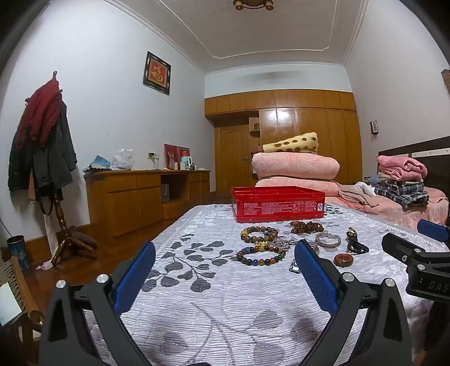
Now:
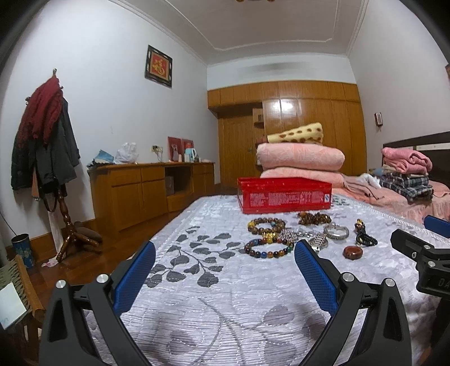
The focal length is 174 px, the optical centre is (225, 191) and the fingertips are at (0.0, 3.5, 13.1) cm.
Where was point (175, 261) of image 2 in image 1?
[169, 268]
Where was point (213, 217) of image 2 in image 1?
[207, 225]
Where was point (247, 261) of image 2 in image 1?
[239, 268]
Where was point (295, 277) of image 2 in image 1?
[284, 284]
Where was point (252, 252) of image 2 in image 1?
[244, 260]
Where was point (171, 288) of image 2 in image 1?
[164, 292]
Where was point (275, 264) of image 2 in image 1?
[266, 271]
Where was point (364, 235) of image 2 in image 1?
[356, 243]
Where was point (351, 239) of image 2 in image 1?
[342, 247]
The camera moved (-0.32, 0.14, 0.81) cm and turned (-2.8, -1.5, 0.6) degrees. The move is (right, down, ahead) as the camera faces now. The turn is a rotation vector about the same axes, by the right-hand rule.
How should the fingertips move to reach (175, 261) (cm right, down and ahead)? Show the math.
Match in image 1: (169, 268)
Lens distortion: too large to triangulate
Depth ≈ 19.6 cm
Right of the camera ≈ -6.2 cm
Down from the camera ≈ 8.7 cm
Offset = (right, down, depth) − fingertips = (-6.2, 8.7, 19.6) − (0.0, 3.5, 13.1) = (-6.2, 5.2, 6.5) cm
Between the fingers? no
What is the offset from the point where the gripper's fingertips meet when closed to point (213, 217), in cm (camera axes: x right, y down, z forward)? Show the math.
Match in image 1: (207, 225)
Lens distortion: small
Without the rotation = (207, 225) rotated by (2.8, 1.5, -0.6) degrees = (212, 216)
Disparity in x = 212 − 213 = -1 px, too small to triangulate
Depth ≈ 38.6 cm
Right of the camera ≈ -2.5 cm
Down from the camera ≈ 5.8 cm
Offset = (right, down, depth) − fingertips = (-2.5, 5.8, 38.6) − (0.0, 3.5, 13.1) = (-2.5, 2.3, 25.5) cm
Between the fingers? no
